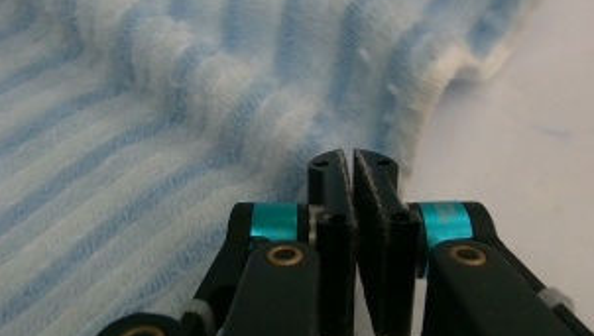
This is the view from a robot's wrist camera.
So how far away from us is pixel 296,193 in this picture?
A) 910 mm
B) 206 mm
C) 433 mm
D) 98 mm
D

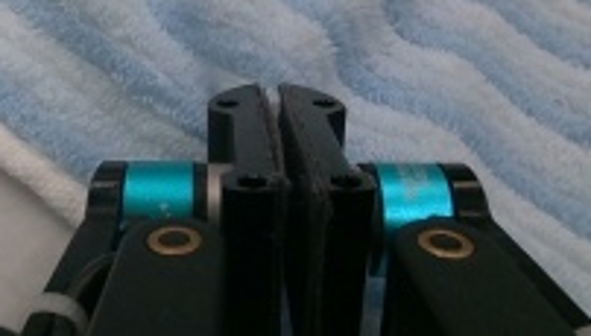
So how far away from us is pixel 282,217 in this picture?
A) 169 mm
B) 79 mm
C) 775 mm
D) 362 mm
B

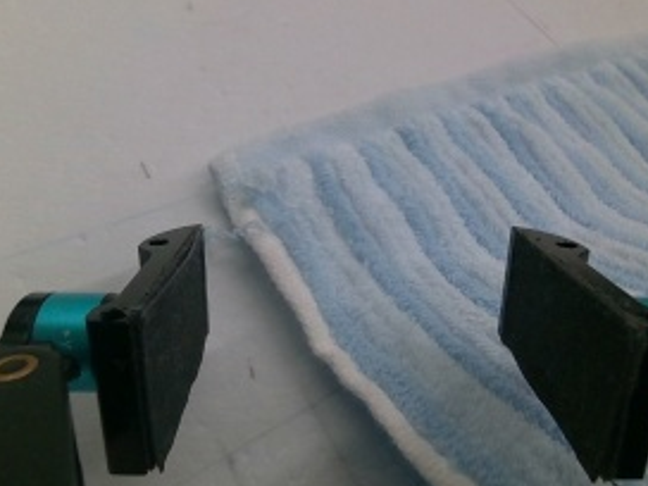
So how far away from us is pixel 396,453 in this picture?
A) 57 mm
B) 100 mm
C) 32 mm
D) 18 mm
B

